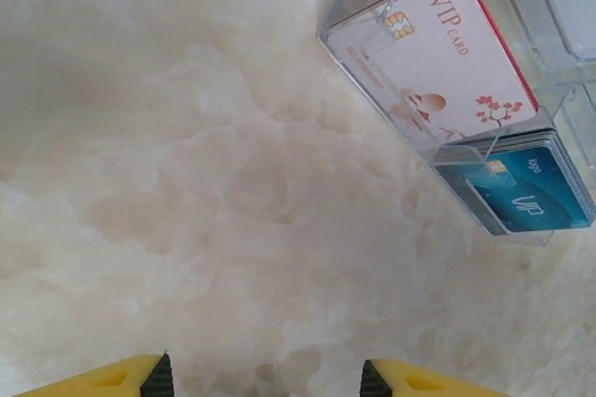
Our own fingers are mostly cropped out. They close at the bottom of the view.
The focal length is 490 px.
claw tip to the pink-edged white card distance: 15.7 cm.
